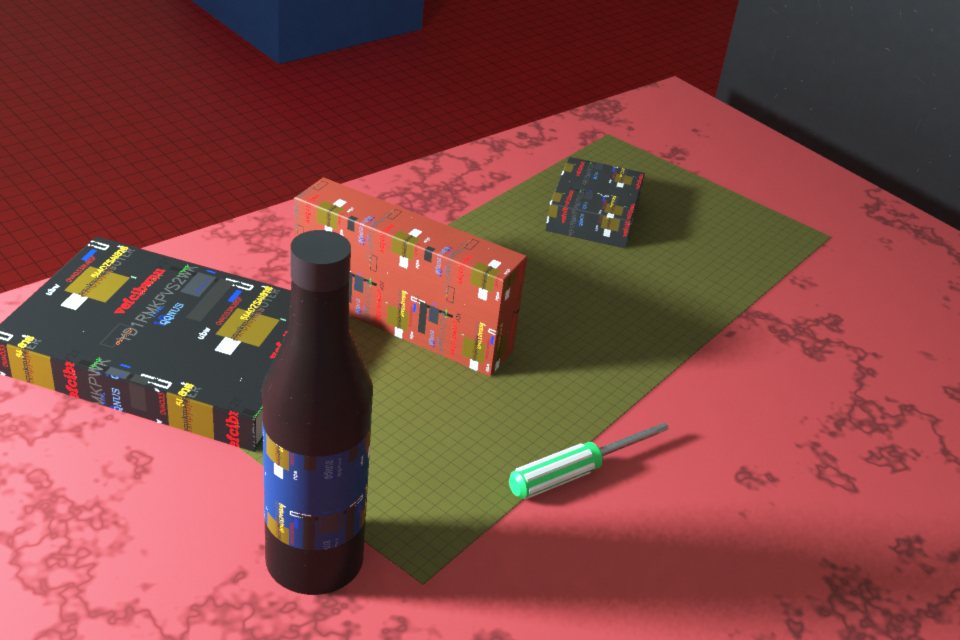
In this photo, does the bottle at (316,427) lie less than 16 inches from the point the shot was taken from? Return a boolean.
false
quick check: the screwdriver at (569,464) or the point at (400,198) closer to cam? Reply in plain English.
It's the screwdriver at (569,464).
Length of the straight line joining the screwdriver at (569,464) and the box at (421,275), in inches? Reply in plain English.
It's about 7.1 inches.
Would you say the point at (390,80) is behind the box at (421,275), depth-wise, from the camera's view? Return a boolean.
true
